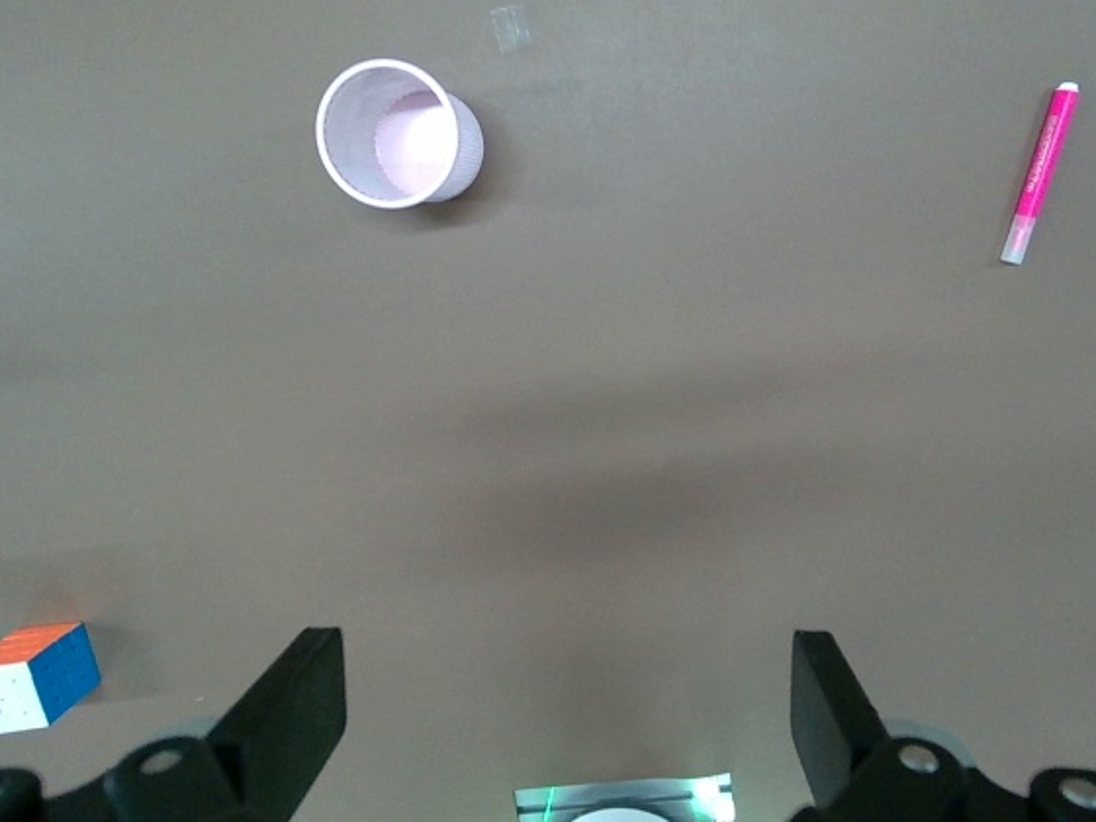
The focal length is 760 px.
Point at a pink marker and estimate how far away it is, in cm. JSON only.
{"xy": [1057, 118], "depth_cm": 53.5}
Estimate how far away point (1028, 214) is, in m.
0.553
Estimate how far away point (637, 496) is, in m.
0.622
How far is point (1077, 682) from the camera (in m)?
0.653
